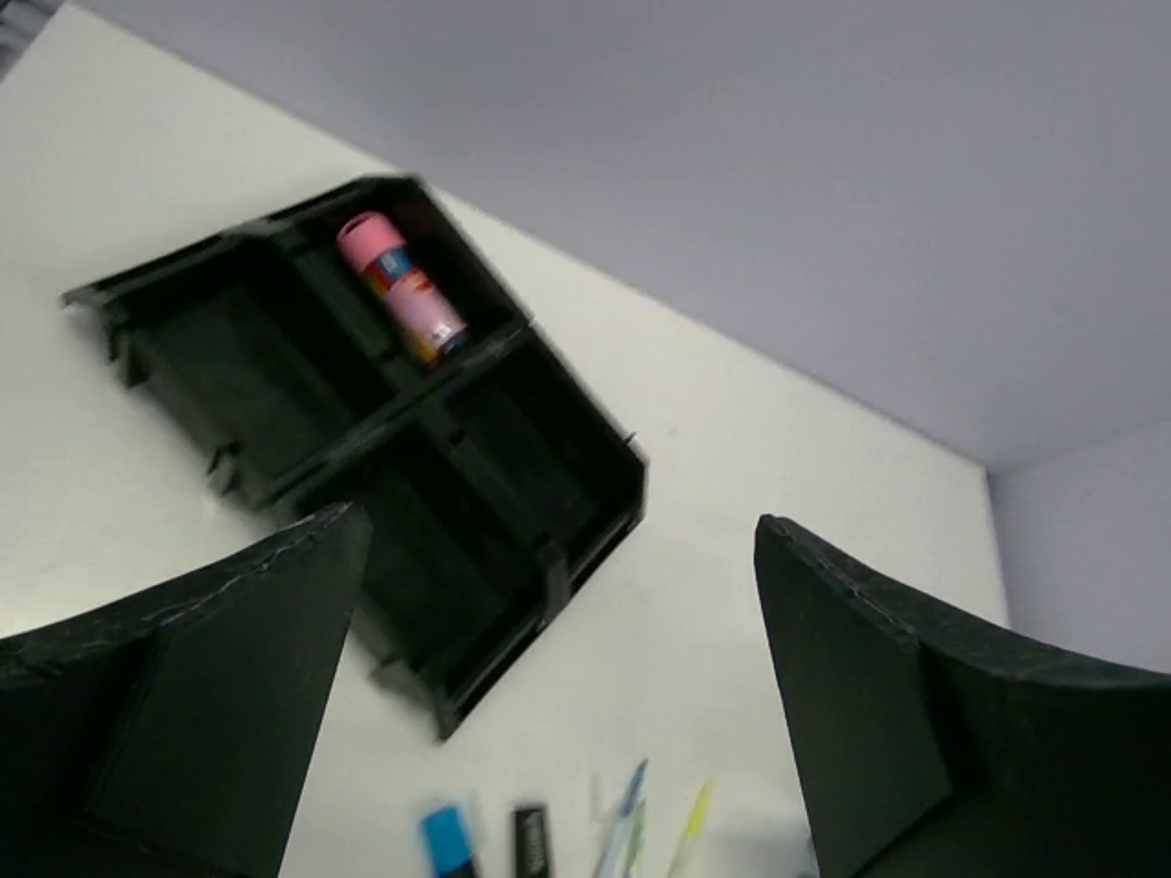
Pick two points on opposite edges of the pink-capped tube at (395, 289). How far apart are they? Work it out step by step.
Physical size: about 3.4 cm
Edge pixels: (383, 299), (419, 271)
Size in the image = sqrt((419 - 383)^2 + (299 - 271)^2) = 46 px
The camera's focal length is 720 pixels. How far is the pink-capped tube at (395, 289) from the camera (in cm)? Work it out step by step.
Depth = focal length * physical size / size in the image = 720 * 3.4 / 46 = 53.2 cm
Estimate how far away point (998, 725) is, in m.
0.06
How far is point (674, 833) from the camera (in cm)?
54.1
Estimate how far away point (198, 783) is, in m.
0.09
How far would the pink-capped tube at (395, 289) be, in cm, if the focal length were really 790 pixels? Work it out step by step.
Depth = focal length * physical size / size in the image = 790 * 3.4 / 46 = 58.4 cm
